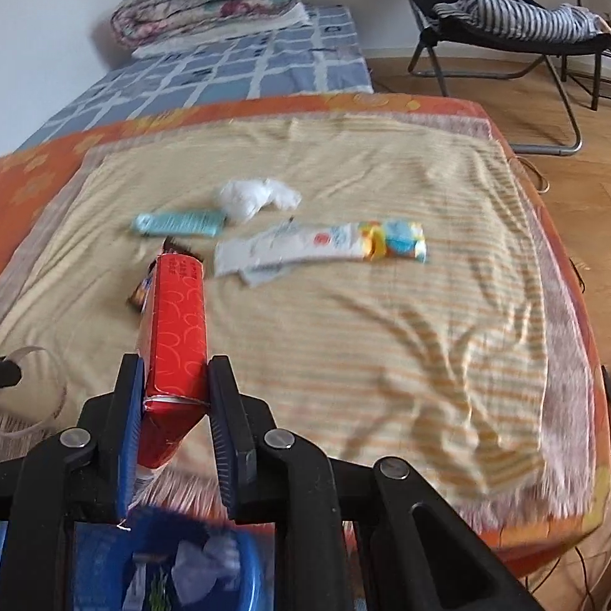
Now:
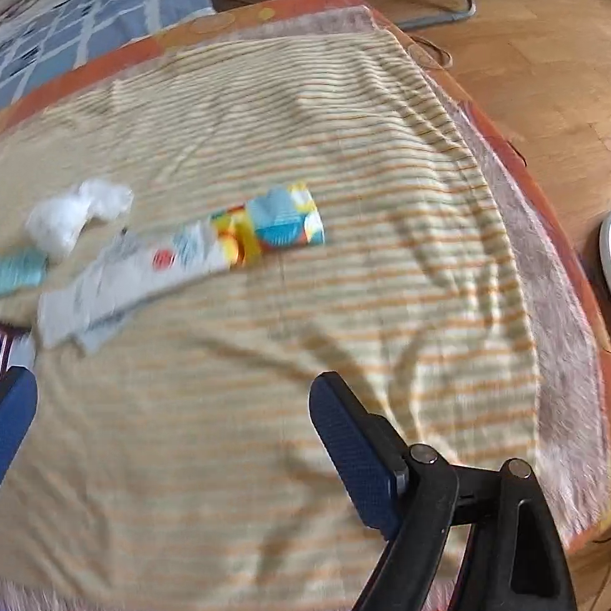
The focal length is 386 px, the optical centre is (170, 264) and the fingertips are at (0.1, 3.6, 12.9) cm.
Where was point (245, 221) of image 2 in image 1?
[380, 232]
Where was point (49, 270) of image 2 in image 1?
[225, 228]
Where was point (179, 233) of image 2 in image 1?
[335, 227]
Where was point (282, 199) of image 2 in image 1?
[405, 228]
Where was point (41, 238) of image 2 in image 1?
[229, 203]
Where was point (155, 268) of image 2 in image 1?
[315, 243]
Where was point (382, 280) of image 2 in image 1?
[456, 292]
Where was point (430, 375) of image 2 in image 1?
[476, 353]
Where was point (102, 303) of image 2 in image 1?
[271, 255]
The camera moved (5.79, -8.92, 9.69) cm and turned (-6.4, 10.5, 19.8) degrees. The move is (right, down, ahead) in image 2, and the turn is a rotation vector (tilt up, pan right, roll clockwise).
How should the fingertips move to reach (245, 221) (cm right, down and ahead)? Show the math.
Same point in image 1: (380, 232)
Lens distortion: too large to triangulate
Estimated depth ≈ 22.6 cm
Right of the camera = (x - centre x) * depth / focal length = (245 - 170) * 22.6 / 386 = 4.4 cm
Down from the camera = (y - centre y) * depth / focal length = (221 - 264) * 22.6 / 386 = -2.5 cm
From the fingertips = (right, down, depth) - fingertips = (4.4, -2.5, 22.6) - (0.1, 3.6, 12.9) = (4.3, -6.1, 9.7) cm
If I closed now, would that point be between the fingertips? no
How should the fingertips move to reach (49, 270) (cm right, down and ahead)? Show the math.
Same point in image 1: (225, 228)
Lens distortion: small
Without the rotation = (225, 228) rotated by (6.4, -10.5, -19.8) degrees = (132, 180)
Parallax in y = 180 - 270 = -90 px
Pixels from centre = 180 - 264 = -84 px
Depth = (focal length * move down - pixels from centre * move ahead) / parallax = (386 * (-8.92) - (-84) * 9.69) / (-90) = (-3443.12 - (-813.96)) / (-90) = -2629.16 / (-90) = 29.2 cm
Right of the camera ≈ -9.5 cm
Down from the camera ≈ 0.4 cm
From the fingertips = (right, down, depth) - fingertips = (-9.5, 0.4, 29.2) - (0.1, 3.6, 12.9) = (-9.6, -3.2, 16.3) cm
If I closed now, would that point be between the fingertips? no
